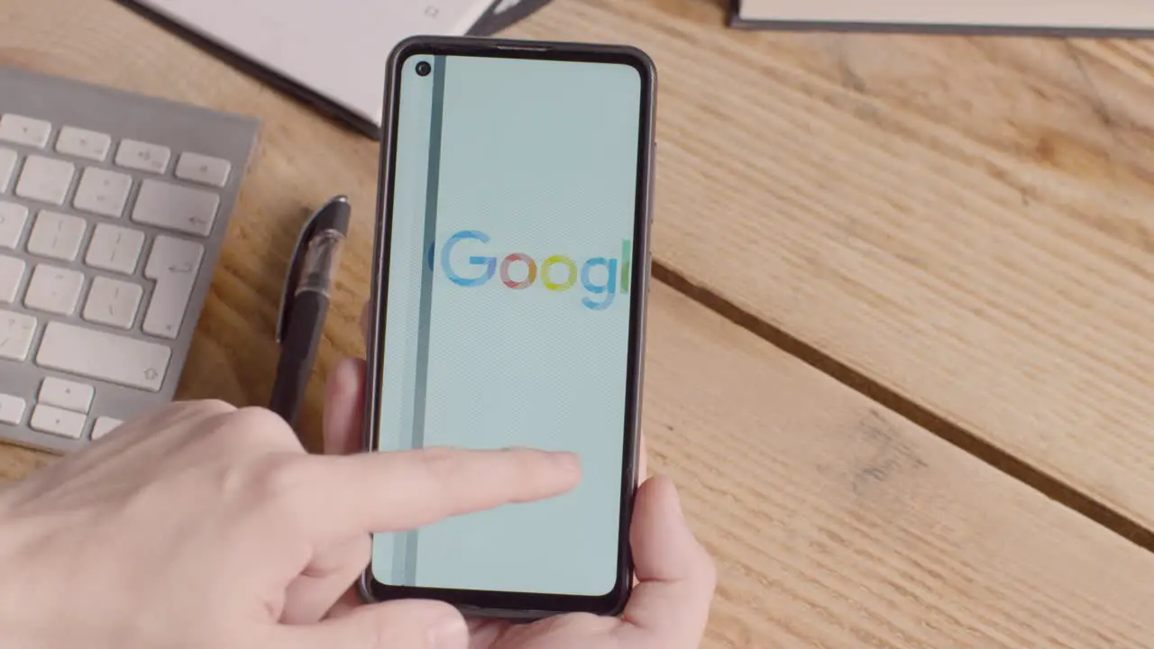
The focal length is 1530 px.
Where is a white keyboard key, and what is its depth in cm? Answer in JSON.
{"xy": [104, 356], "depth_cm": 46.2}
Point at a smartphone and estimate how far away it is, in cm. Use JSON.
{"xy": [514, 309], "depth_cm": 45.2}
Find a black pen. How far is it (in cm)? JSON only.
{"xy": [306, 305], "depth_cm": 46.3}
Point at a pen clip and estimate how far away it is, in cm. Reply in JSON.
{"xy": [297, 265], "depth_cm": 47.5}
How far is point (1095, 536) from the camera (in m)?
0.462
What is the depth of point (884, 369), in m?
0.479
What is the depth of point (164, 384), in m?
0.460
